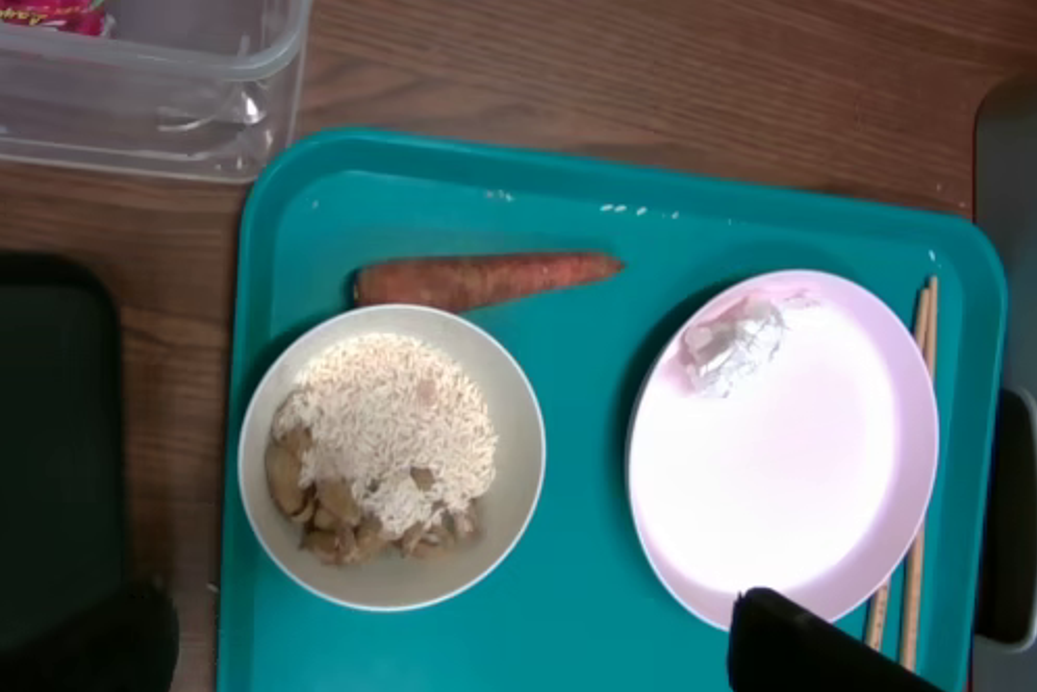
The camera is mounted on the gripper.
The distance between the lens and the tray @ 563,655 is 33.7 cm.
The bowl @ 392,584 is roughly 11.9 cm across.
From where the picture was taken, the pink plate is about 35.8 cm away.
In this image, the depth of the bowl @ 392,584 is roughly 27.3 cm.
Going straight from the bowl @ 392,584 to the tray @ 563,655 covers 11.5 cm.
